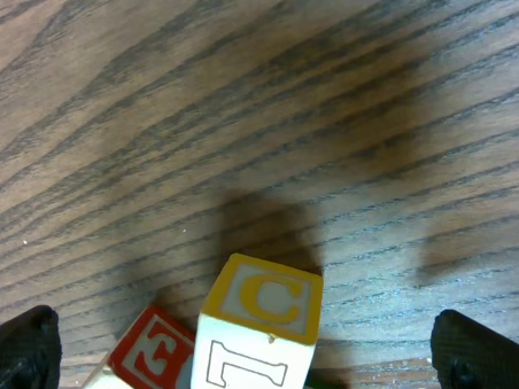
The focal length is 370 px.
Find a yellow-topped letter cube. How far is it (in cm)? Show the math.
Position in the image: (261, 312)
Edges: (198, 320), (313, 348)
Apparent span = sqrt((313 - 198)^2 + (348 - 320)^2) = 118 px
Actual span: about 2.9 cm
Depth = focal length * actual span / apparent span = 370 * 2.9 / 118 = 9.1 cm
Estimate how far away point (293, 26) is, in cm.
9.1
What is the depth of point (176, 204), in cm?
11.8
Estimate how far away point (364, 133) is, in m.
0.096
